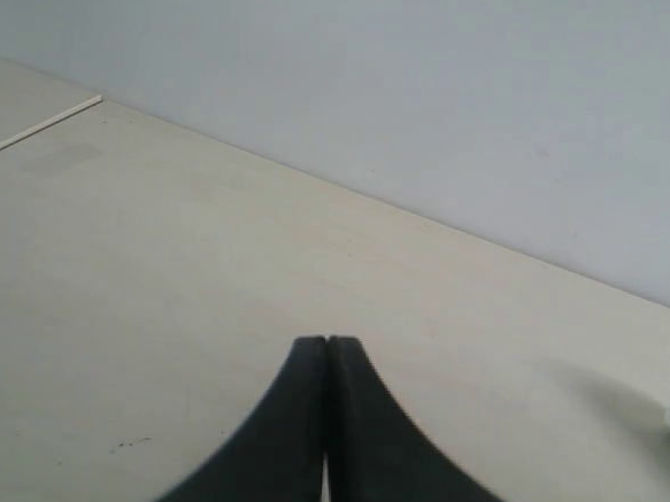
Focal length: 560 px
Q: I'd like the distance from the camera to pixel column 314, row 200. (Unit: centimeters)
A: 66.9 centimeters.
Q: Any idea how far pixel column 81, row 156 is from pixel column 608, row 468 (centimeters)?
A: 56.8 centimeters.
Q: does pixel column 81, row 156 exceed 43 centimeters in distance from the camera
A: Yes.
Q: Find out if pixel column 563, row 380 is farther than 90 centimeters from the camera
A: No.
